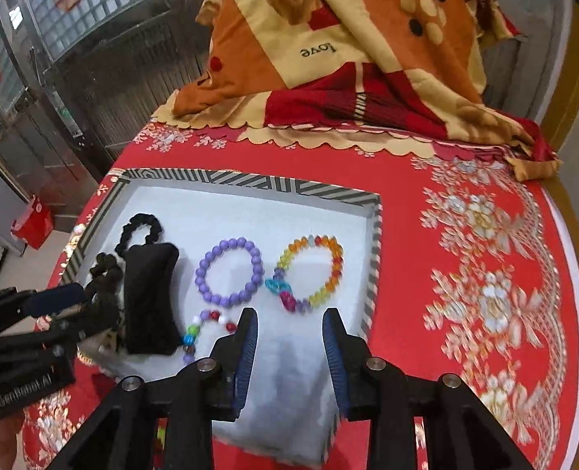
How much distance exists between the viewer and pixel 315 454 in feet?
0.408

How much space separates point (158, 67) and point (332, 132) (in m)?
0.613

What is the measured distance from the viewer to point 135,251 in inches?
8.01

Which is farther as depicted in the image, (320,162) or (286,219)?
(320,162)

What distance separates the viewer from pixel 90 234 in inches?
9.91

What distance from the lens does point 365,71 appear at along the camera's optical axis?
336 mm

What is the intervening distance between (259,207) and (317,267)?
9.3 centimetres

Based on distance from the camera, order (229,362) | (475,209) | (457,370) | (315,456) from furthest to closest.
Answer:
(475,209)
(457,370)
(315,456)
(229,362)

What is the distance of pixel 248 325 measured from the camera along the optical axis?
104 millimetres

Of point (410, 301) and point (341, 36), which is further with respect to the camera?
point (341, 36)

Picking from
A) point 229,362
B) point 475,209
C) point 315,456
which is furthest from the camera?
point 475,209

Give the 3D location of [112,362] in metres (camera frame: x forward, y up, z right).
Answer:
(0.180, -0.121, -0.173)

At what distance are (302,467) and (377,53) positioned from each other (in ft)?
1.666

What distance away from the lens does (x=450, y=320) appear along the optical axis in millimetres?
188

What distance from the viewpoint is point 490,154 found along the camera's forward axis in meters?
0.289

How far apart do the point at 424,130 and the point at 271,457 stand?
41.6cm

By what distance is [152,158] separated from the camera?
360 millimetres

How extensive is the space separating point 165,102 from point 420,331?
2.863ft

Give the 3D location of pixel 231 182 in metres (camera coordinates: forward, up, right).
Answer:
(0.266, 0.057, -0.063)

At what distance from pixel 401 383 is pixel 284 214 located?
0.695ft

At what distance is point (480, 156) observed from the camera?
290mm

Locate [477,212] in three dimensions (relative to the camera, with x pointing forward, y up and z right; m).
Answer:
(0.246, 0.031, 0.226)

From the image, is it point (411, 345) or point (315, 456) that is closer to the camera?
point (315, 456)
